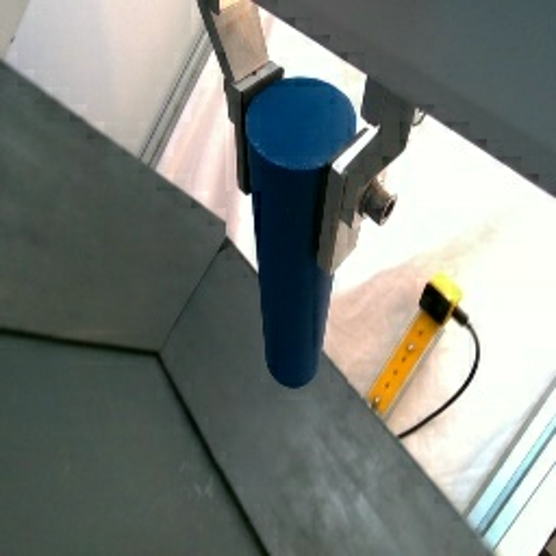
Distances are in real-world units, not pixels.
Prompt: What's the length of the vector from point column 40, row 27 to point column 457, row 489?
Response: Straight line: 987 millimeters.

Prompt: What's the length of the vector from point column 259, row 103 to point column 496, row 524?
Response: Straight line: 505 millimeters.

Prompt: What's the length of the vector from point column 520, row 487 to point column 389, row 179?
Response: Straight line: 396 millimeters.

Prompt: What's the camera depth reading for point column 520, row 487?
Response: It's about 426 millimeters away.

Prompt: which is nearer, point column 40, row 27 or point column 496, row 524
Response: Looks like point column 496, row 524.

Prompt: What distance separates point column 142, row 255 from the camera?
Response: About 485 millimeters.

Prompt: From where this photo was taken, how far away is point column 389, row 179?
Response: The depth is 614 millimeters.

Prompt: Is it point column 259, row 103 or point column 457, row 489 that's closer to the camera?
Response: Point column 259, row 103 is closer to the camera.

